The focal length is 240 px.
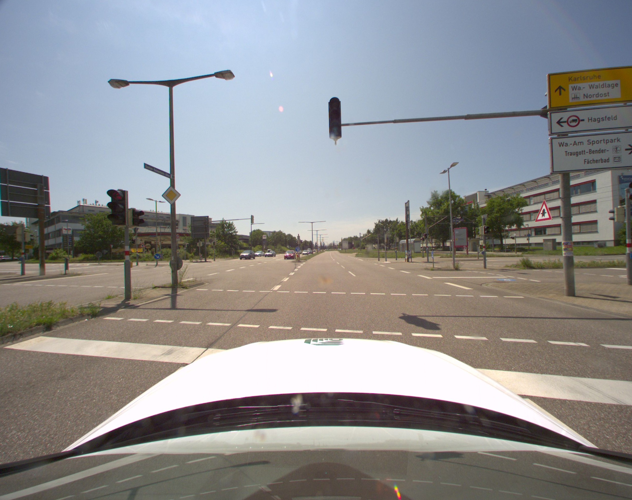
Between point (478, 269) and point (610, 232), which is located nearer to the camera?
point (478, 269)

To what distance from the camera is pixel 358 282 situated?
10.8m

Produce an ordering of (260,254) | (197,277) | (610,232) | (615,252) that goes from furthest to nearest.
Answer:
(260,254) > (610,232) > (615,252) > (197,277)

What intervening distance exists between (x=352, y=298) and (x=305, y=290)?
2184mm

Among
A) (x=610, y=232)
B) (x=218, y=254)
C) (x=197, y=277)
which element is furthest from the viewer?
(x=218, y=254)

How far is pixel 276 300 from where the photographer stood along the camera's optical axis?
7.22 meters

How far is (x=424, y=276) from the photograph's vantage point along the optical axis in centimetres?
1292

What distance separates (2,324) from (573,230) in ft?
202

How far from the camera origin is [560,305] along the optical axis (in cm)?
609

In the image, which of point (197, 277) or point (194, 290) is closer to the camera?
point (194, 290)

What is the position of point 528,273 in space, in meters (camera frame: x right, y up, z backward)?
(11.50, -1.33, -13.08)

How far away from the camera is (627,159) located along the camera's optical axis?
6912 mm

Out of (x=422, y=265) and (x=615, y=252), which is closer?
(x=422, y=265)

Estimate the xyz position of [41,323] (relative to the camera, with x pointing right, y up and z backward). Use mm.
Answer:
(-5660, -1486, -4792)

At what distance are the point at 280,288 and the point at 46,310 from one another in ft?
20.4

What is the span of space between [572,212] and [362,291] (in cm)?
5350

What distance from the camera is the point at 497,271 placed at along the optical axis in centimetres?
1451

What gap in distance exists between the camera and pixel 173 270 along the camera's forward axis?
19283 millimetres

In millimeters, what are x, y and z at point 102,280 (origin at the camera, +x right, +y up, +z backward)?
(-11699, -1707, -12663)

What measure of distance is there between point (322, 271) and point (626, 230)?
46.5 metres

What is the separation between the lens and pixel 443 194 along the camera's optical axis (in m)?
59.7

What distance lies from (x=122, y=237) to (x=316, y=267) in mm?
47788

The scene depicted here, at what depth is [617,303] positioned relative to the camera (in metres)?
6.06
